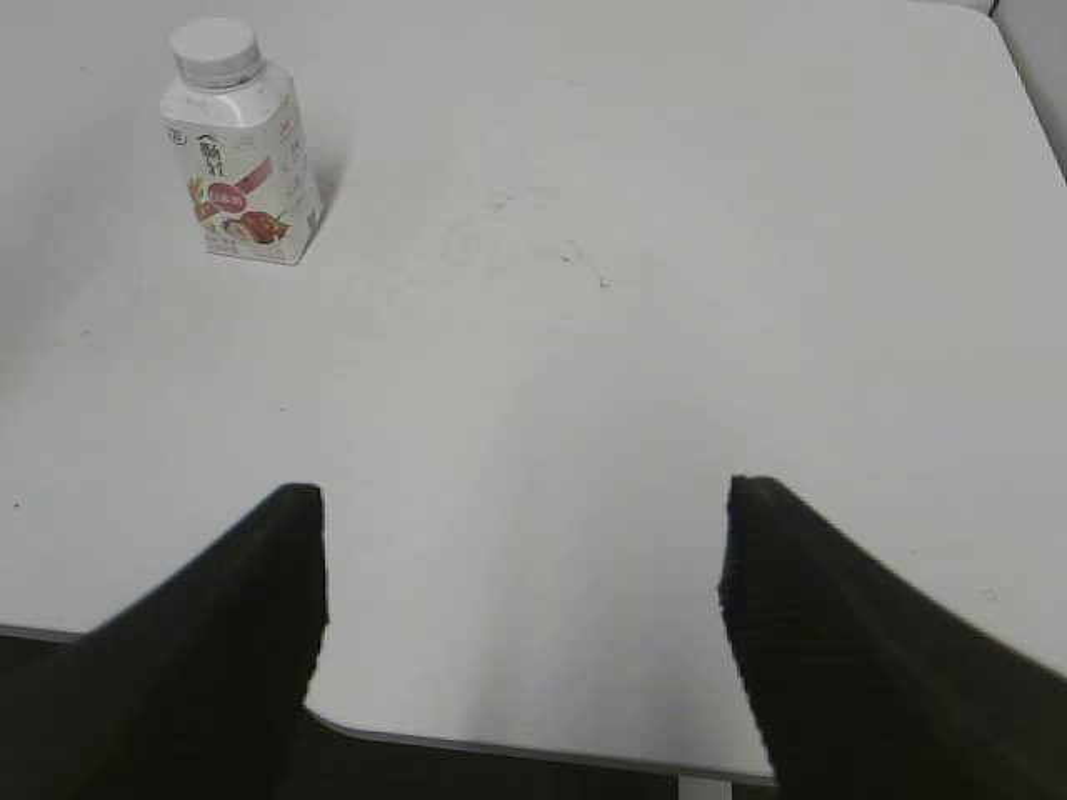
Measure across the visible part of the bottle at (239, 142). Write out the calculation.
Physical size ≈ 6.4 cm
Edge pixels: (175, 157), (302, 129)
Apparent size = √((302 - 175)² + (157 - 129)²) = 130 px
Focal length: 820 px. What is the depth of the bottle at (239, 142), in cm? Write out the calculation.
Depth = focal length × physical size / apparent size = 820 × 6.4 / 130 = 40.4 cm
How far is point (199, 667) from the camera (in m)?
0.08
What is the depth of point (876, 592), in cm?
8.7
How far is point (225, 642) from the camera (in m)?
0.09
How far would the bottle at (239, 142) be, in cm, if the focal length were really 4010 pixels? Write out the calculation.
Depth = focal length × physical size / apparent size = 4010 × 6.4 / 130 = 197.4 cm
